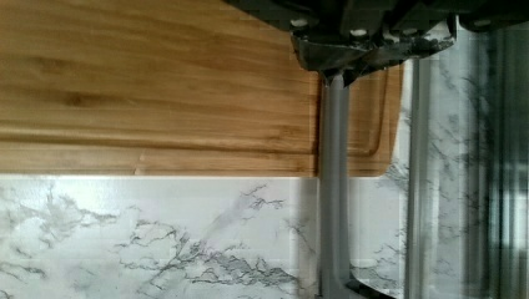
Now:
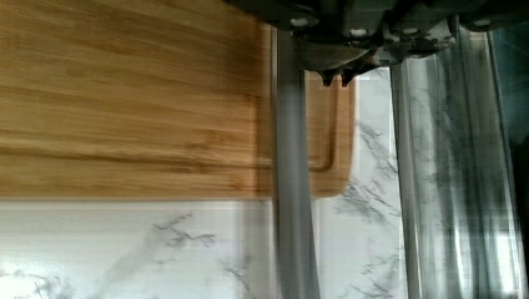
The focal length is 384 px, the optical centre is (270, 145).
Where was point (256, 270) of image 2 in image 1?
[311, 228]
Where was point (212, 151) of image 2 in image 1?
[284, 141]
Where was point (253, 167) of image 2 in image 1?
[313, 153]
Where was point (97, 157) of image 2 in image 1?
[208, 147]
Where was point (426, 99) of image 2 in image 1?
[464, 86]
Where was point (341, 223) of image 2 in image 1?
[380, 194]
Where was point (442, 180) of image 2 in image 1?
[473, 160]
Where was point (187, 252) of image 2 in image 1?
[263, 212]
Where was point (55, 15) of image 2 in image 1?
[179, 44]
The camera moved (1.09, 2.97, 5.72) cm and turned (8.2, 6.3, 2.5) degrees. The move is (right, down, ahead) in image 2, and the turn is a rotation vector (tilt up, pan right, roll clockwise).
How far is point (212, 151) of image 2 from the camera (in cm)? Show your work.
Same point in image 1: (284, 141)
Lens distortion: small
Without the rotation = (284, 141) rotated by (-8.2, -6.3, -2.5) degrees = (243, 197)
Disparity in y = 197 − 151 = 46 px
Pixels from centre = 197 − 145 = 52 px
Depth = (focal length × move down − pixels from centre × move ahead) ÷ disparity = (384 × 2.97 − 52 × 5.72) ÷ 46 = (1140.48 − 297.44) ÷ 46 = 843.04 ÷ 46 = 18.3 cm
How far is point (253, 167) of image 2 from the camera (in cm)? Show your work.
Same point in image 1: (313, 153)
Lens distortion: small
Without the rotation = (313, 153) rotated by (-8.2, -6.3, -2.5) degrees = (272, 207)
Disparity in y = 207 − 167 = 40 px
Pixels from centre = 207 − 145 = 62 px
Depth = (focal length × move down − pixels from centre × move ahead) ÷ disparity = (384 × 2.97 − 62 × 5.72) ÷ 40 = (1140.48 − 354.64) ÷ 40 = 785.84 ÷ 40 = 19.6 cm
